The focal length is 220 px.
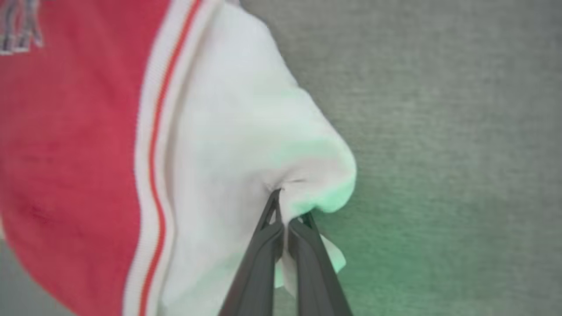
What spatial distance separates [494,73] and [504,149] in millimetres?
30

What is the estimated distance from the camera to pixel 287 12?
0.304 ft

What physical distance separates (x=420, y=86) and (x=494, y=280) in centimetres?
8.7

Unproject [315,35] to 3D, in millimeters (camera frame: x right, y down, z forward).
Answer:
(15, -52, 92)

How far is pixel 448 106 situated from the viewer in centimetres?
8.5

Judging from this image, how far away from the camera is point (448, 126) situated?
0.09 m

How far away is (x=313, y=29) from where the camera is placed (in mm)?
92

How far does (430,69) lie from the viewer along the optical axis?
0.277 feet

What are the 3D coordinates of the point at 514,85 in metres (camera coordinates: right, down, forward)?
(0.089, -0.028, 0.079)

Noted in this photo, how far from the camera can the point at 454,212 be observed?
8.9 cm

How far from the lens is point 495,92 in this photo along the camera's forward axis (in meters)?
0.08

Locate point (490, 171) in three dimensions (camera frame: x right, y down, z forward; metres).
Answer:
(0.083, 0.005, 0.084)

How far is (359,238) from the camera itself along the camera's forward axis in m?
0.10

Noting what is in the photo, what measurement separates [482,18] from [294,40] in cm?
7.3

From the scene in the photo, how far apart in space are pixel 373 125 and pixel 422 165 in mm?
26

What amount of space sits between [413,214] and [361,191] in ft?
0.08

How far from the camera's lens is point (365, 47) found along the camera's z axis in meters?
0.09

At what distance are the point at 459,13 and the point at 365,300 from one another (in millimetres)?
128
